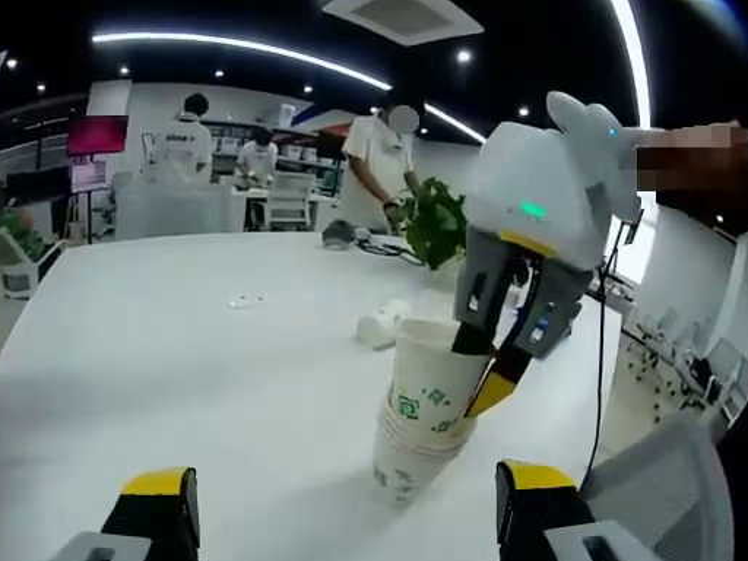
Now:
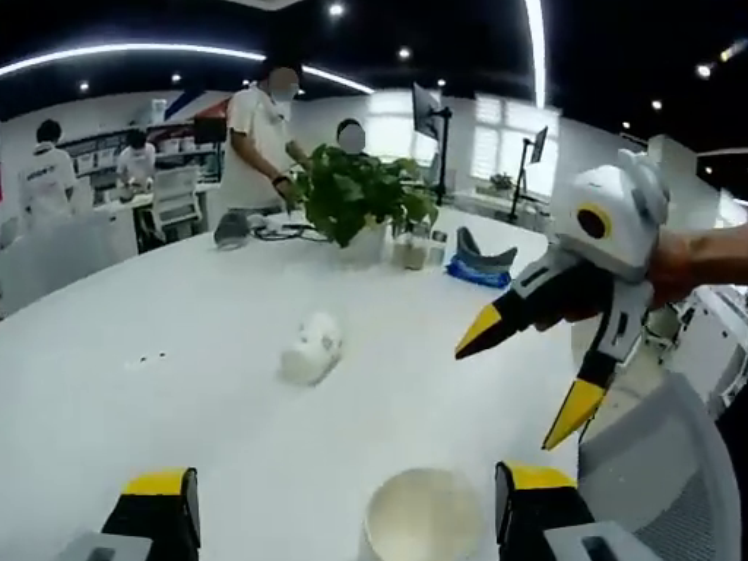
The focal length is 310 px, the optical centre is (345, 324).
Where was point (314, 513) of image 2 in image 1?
[347, 429]
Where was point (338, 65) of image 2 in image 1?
[458, 109]
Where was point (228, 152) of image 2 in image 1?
[347, 171]
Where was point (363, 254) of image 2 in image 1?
[448, 280]
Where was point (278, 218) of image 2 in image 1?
[381, 237]
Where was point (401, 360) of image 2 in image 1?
hidden
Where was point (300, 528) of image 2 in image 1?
[331, 435]
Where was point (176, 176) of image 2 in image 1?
[292, 180]
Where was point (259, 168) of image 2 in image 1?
[372, 191]
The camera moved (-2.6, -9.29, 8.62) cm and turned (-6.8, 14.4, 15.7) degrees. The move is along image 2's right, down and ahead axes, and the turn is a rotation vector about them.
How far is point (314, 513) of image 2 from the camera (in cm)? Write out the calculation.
In image 1: (347, 429)
Lens distortion: too large to triangulate
Depth: about 25.1 cm
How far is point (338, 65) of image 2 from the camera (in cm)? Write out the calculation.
In image 1: (458, 109)
Lens distortion: too large to triangulate
Depth: about 387.5 cm
